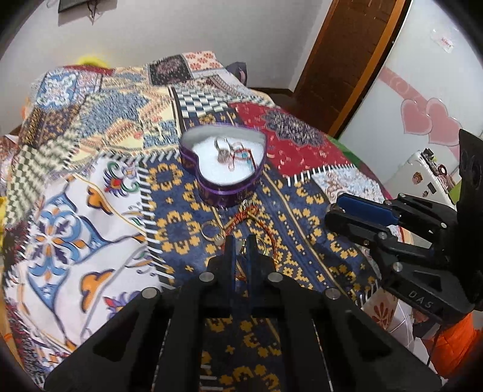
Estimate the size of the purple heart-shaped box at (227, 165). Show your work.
Actual size ≈ 8.8 cm
Endpoints: (181, 159), (262, 171)
Size in pixels = √((262 - 181)² + (171 - 159)²) = 82 px
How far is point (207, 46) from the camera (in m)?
1.088
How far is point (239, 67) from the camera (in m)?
1.185
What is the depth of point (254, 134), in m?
0.215
